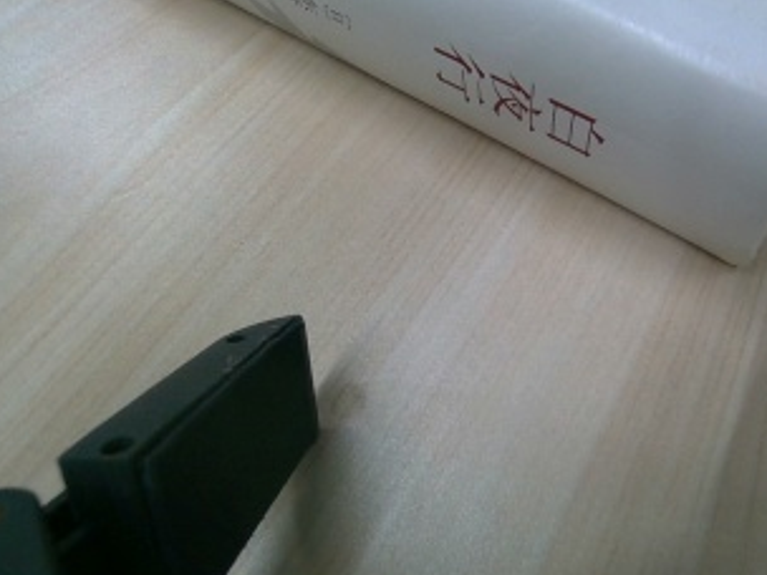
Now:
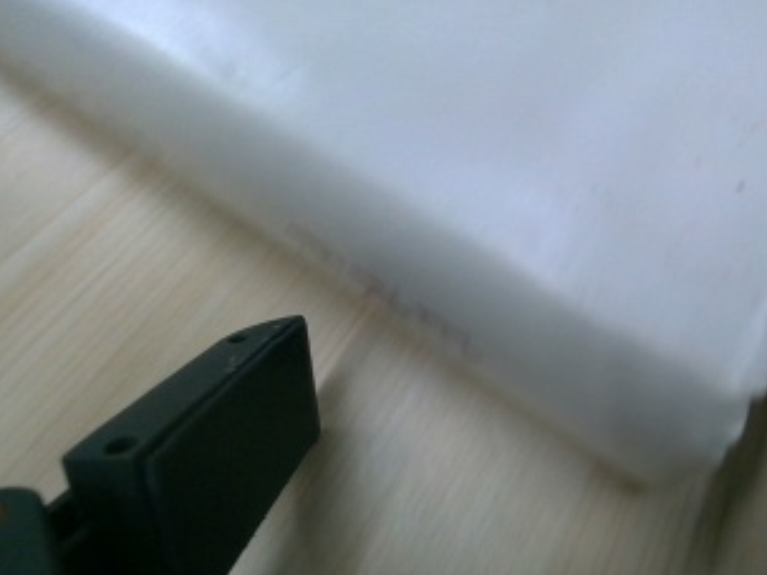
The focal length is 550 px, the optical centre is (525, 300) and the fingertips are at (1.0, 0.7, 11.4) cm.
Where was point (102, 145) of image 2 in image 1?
[234, 23]
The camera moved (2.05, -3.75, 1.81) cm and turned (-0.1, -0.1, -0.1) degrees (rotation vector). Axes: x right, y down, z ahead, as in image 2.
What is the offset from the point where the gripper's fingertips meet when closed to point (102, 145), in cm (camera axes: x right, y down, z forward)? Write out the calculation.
Match in image 1: (234, 23)
Lens distortion: small
With the camera's turn undone = (234, 23) rotated by (0.1, 0.1, 0.1) degrees = (235, 22)
Parallax in x = 235 - 102 = 133 px
Pixels from centre = 235 - 525 = -290 px
Depth = (focal length * move right - pixels from centre * move ahead) / parallax = (550 * 2.05 - (-290) * 1.81) / 133 = (1127.5 - (-524.9)) / 133 = 1652.4 / 133 = 12.4 cm
Right of the camera = (x - centre x) * depth / focal length = (102 - 525) * 12.4 / 550 = -9.5 cm
Down from the camera = (y - centre y) * depth / focal length = (145 - 300) * 12.4 / 550 = -3.5 cm
Offset = (right, down, depth) - fingertips = (-9.5, -3.5, 12.4) - (1.0, 0.7, 11.4) = (-10.5, -4.2, 1.0) cm
Between the fingers? no
